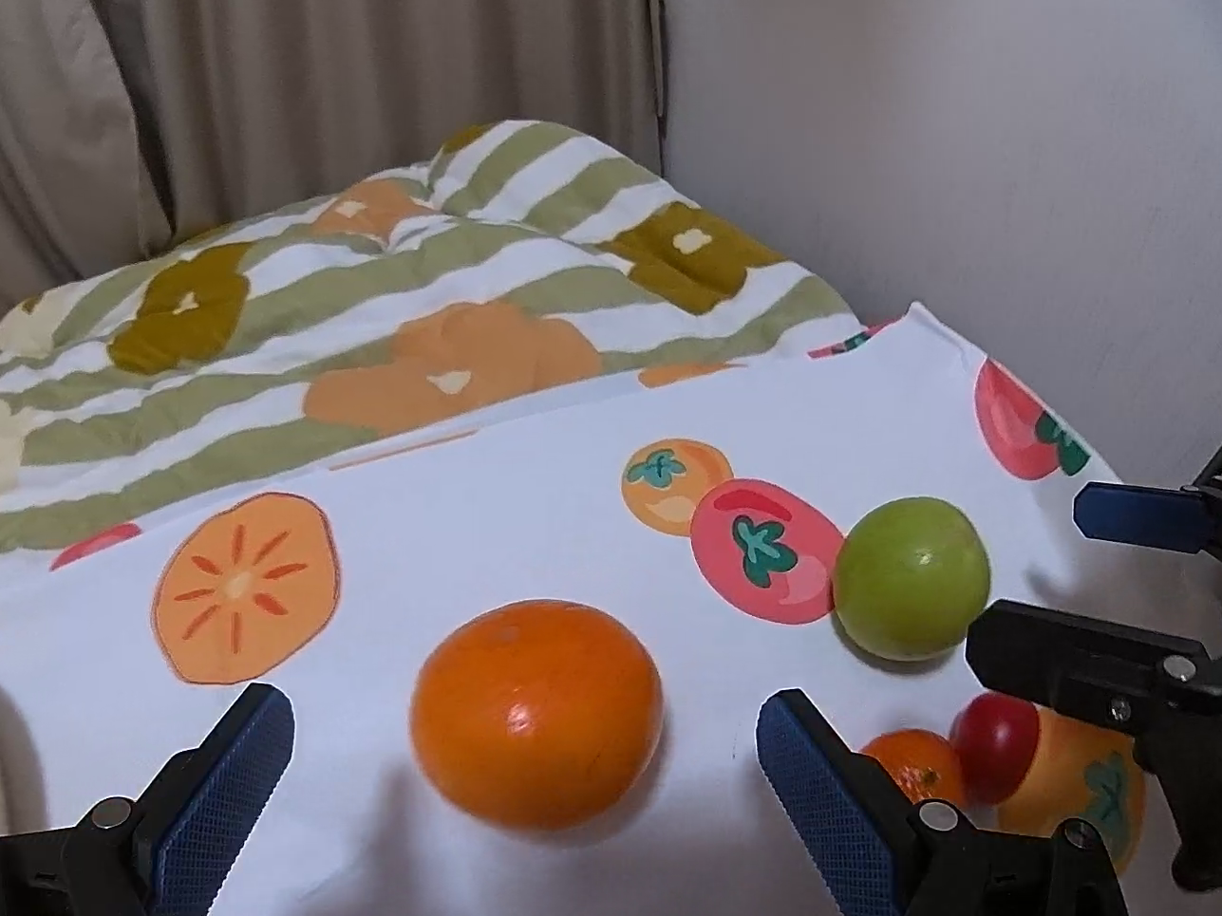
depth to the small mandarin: 11.4 cm
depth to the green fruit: 13.9 cm
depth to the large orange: 11.9 cm
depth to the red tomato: 12.0 cm
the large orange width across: 5.8 cm
